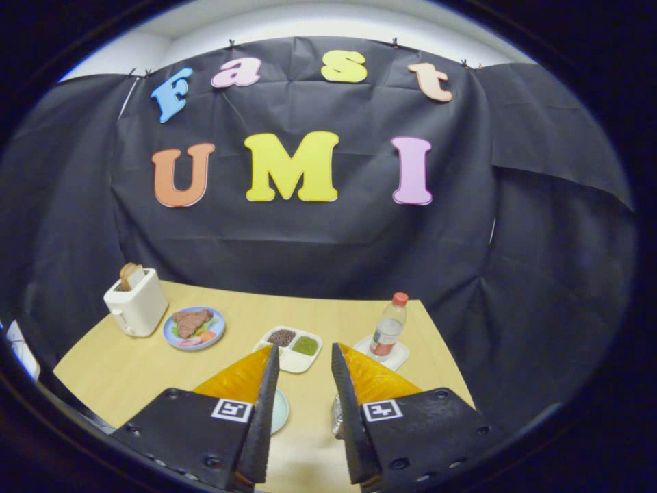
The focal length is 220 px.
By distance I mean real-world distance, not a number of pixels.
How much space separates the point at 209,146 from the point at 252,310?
71.9 cm

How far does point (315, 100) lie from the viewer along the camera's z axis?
656mm

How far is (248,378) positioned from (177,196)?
2.948 ft

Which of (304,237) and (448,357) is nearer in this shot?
(448,357)

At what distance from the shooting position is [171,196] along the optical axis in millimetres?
707

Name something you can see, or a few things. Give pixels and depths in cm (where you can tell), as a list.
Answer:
- bottle (388,330): 42.4 cm
- toaster (136,303): 39.2 cm
- worktop (129,370)
- divided tray (293,348): 50.1 cm

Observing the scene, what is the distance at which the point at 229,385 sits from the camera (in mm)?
77

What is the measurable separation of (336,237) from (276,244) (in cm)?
22.5

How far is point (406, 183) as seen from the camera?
762mm

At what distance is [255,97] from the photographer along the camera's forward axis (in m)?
0.63

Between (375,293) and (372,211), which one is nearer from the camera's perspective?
(372,211)

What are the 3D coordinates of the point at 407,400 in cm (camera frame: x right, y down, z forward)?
(3.4, 7.0, 6.2)

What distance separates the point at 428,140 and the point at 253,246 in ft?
2.76

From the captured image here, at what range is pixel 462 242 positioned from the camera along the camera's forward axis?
2.661 ft

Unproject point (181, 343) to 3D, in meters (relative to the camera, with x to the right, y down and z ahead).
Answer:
(-0.382, 0.292, 0.428)

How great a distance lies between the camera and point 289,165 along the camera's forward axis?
2.416 feet

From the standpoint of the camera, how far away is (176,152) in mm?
652

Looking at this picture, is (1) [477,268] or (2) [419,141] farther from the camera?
(1) [477,268]
